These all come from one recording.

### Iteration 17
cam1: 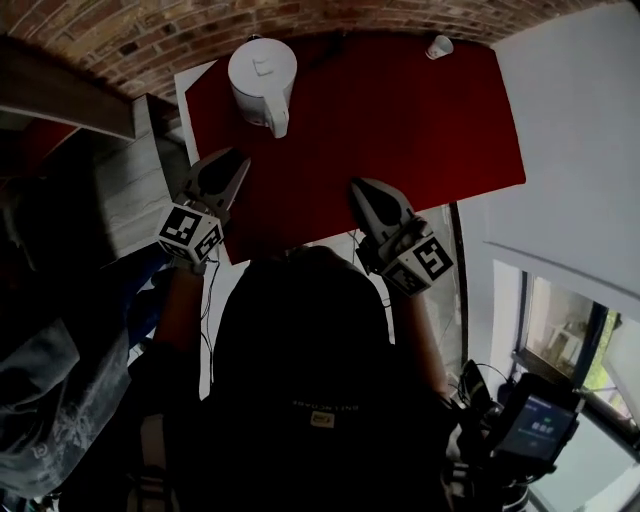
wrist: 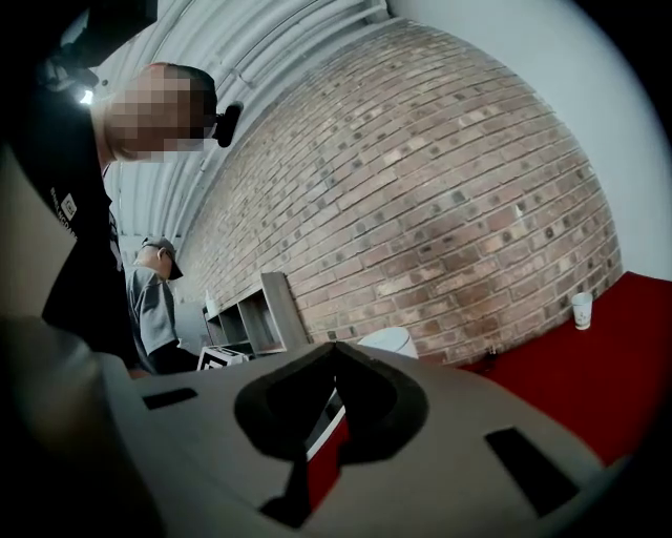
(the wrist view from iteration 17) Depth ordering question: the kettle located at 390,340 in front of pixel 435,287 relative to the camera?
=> yes

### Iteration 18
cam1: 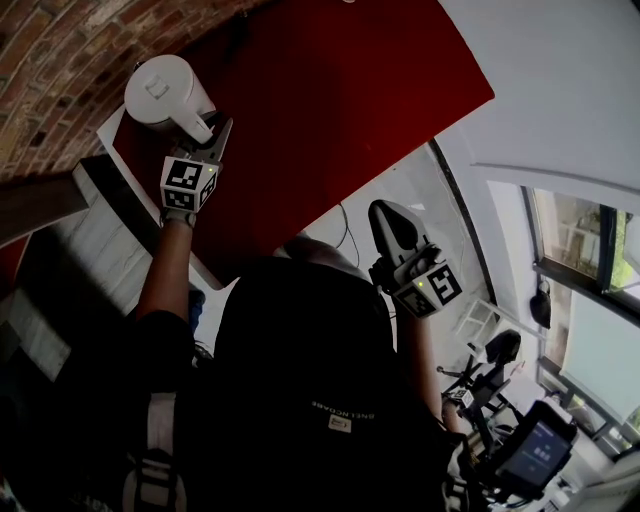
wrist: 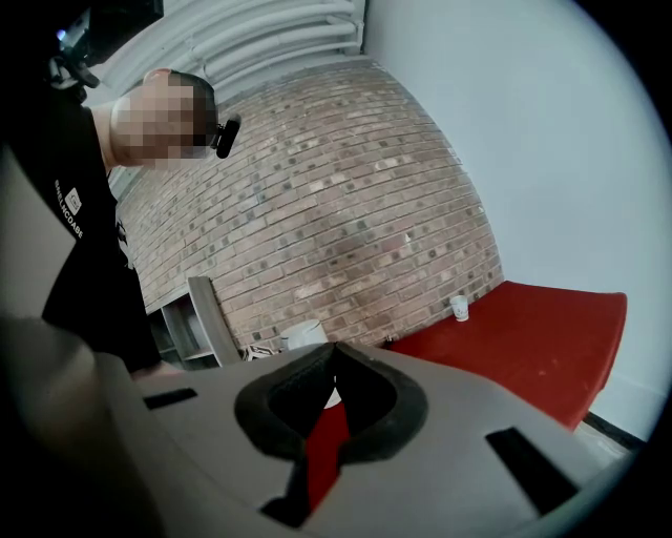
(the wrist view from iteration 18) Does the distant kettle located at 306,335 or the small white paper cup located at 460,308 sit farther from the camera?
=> the small white paper cup
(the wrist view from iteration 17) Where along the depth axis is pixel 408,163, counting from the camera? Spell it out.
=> forty-six centimetres
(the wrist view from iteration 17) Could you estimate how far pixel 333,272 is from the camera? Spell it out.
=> sixty-two centimetres
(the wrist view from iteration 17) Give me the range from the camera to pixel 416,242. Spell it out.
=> forty-seven centimetres
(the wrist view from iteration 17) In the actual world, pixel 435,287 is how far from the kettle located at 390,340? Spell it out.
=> twenty-six centimetres
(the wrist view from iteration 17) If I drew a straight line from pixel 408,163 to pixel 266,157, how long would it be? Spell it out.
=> eighty centimetres
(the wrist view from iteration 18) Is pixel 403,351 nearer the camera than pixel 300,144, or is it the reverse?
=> pixel 403,351
